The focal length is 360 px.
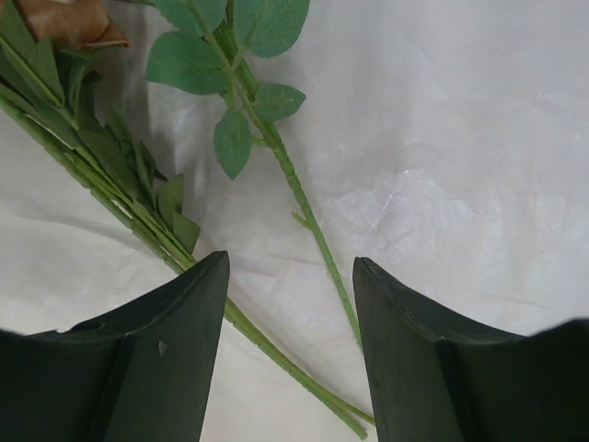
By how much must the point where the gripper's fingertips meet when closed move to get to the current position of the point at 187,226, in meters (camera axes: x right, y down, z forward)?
(-0.052, -0.015, 0.034)

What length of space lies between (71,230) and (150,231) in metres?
0.057

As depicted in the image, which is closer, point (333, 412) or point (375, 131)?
point (375, 131)

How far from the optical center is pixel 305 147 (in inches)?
7.83

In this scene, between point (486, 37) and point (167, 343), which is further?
point (486, 37)

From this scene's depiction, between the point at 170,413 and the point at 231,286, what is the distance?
0.446 feet

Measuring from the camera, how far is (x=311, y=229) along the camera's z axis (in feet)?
0.692

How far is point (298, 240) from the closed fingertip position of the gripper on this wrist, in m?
0.064

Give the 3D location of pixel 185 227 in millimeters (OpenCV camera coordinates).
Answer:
(-56, 4, 183)

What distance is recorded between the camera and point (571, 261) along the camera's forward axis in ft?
0.729

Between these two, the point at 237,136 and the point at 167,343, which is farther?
the point at 237,136

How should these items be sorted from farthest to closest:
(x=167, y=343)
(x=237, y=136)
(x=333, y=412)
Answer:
1. (x=333, y=412)
2. (x=237, y=136)
3. (x=167, y=343)

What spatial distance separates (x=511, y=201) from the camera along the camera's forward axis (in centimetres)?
21.2

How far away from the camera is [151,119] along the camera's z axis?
190 mm

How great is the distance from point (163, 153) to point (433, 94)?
0.150 metres

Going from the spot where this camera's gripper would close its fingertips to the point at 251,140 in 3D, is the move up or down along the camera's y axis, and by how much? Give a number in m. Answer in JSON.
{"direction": "up", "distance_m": 0.057}

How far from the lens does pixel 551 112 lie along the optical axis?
200 millimetres

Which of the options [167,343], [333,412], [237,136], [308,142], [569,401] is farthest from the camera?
[333,412]

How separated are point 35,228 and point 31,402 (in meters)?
0.196

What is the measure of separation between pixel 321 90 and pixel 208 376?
0.484ft

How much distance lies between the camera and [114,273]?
21.2cm

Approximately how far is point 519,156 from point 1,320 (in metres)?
0.322

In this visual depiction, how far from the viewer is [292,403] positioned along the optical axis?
24.5 cm

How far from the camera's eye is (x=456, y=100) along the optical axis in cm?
19.6

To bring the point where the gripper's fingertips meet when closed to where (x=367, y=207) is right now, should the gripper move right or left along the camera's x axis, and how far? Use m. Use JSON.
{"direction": "right", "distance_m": 0.045}

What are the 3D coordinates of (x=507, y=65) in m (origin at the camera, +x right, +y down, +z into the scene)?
(0.115, -0.084, 0.193)

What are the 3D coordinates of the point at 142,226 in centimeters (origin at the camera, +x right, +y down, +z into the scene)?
(-7.7, 0.3, 18.0)
